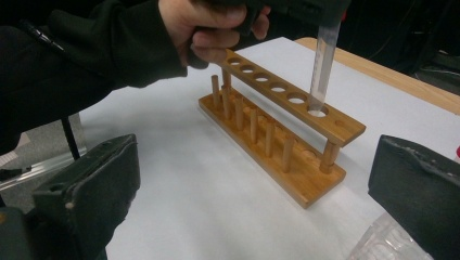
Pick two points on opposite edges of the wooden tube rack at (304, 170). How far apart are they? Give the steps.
True span ≈ 10.2 cm
Edges: (258, 161), (299, 89)
Span in the image = sqrt((299 - 258)^2 + (161 - 89)^2) = 83 px
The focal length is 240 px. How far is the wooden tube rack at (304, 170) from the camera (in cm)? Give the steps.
Distance = focal length * true span / span in the image = 240 * 10.2 / 83 = 29.5 cm
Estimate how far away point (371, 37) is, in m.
1.31
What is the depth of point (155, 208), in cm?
26.8
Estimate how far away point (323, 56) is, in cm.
21.1
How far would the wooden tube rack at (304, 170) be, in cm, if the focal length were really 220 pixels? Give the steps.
Distance = focal length * true span / span in the image = 220 * 10.2 / 83 = 27.0 cm
